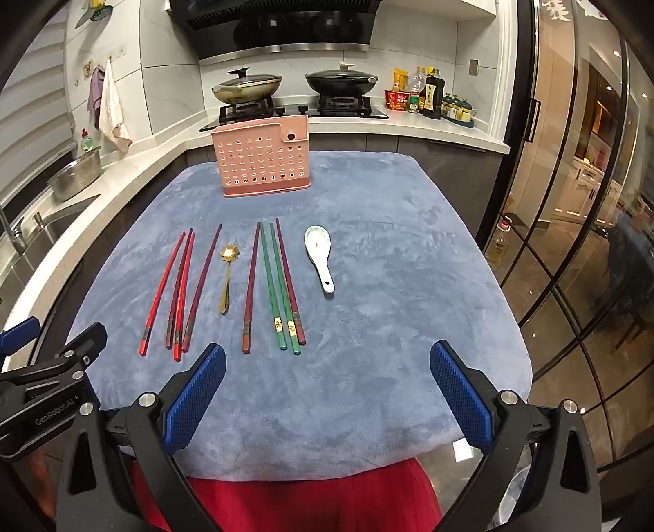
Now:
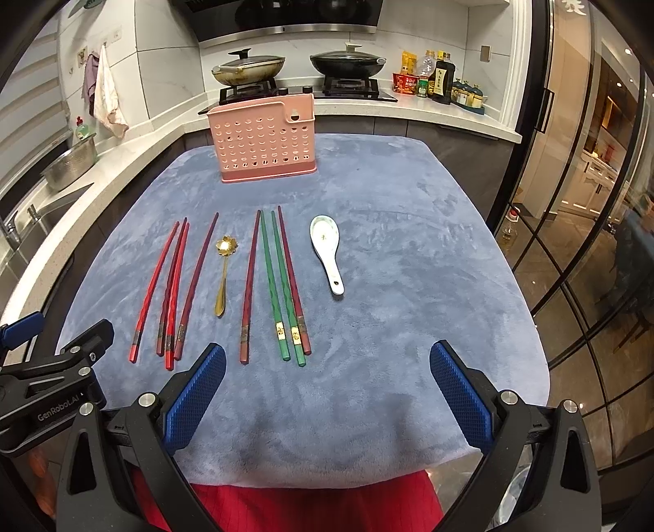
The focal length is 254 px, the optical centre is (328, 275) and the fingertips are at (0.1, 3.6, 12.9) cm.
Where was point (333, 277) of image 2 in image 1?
[325, 278]
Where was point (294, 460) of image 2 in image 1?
[289, 436]
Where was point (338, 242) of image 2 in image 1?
[330, 249]
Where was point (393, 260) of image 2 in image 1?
[379, 264]
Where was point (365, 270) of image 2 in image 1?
[353, 273]
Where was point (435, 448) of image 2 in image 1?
[420, 426]
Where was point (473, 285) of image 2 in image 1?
[452, 285]
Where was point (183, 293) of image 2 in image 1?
[191, 294]
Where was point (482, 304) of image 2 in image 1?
[460, 301]
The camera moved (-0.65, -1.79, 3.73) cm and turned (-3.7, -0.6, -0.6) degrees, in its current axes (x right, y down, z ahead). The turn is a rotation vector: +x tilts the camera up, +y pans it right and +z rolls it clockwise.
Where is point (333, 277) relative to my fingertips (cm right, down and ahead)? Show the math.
Same point in image 1: (325, 278)
Lens distortion: too large to triangulate
Depth ≈ 26.8 cm
Right of the camera = (x − centre x) × depth / focal length = (333 − 328) × 26.8 / 254 = 0.5 cm
Down from the camera = (y − centre y) × depth / focal length = (277 − 275) × 26.8 / 254 = 0.2 cm
Offset = (right, down, depth) − fingertips = (0.5, 0.2, 26.8) − (0.1, 3.6, 12.9) = (0.4, -3.4, 13.9) cm
Is that point where the fingertips would close? no
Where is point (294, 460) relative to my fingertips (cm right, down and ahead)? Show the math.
Same point in image 1: (289, 436)
Lens distortion: too large to triangulate
Depth ≈ 16.3 cm
Right of the camera ≈ -2.8 cm
Down from the camera ≈ 14.8 cm
Offset = (right, down, depth) − fingertips = (-2.8, 14.8, 16.3) − (0.1, 3.6, 12.9) = (-2.9, 11.2, 3.4) cm
Is that point where the fingertips would close? no
